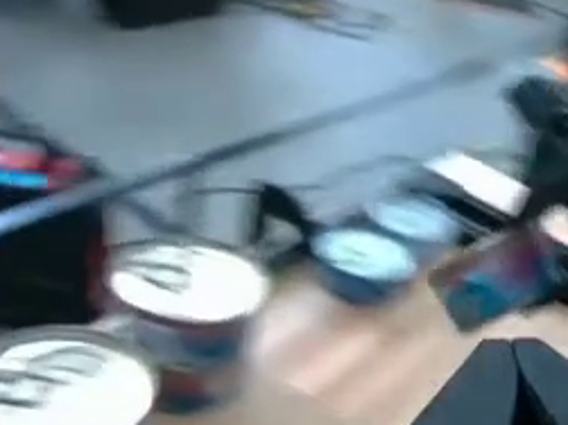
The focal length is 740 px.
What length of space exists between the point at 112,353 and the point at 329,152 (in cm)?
237.4

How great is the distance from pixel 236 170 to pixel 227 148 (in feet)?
0.526

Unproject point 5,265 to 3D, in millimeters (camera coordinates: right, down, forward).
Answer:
(-575, 116, 1720)

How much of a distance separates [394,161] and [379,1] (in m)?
1.920

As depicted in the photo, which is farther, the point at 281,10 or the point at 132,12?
the point at 281,10

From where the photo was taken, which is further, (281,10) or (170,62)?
(281,10)

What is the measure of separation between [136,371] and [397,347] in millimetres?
280

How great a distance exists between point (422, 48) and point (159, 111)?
5.142ft

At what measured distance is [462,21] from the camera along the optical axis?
4.270 meters

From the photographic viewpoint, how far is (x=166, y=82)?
3.082 m

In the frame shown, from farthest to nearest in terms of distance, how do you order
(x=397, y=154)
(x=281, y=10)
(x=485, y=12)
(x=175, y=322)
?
(x=485, y=12)
(x=281, y=10)
(x=397, y=154)
(x=175, y=322)

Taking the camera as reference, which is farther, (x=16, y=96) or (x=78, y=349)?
(x=16, y=96)

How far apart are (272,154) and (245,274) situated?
2214 millimetres

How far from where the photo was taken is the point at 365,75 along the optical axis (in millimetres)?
3398

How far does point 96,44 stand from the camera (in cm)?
331.2

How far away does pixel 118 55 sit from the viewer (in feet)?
10.606

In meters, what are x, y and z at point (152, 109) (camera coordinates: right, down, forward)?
(-0.459, -0.374, 2.879)

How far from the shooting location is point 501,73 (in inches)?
144.86

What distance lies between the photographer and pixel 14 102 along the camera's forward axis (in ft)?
9.125

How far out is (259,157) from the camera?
8.746 ft

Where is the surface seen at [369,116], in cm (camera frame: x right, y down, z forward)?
(36.3, -40.0, 307.3)

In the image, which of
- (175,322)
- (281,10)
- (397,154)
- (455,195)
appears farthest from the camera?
(281,10)

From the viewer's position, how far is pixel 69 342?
429mm
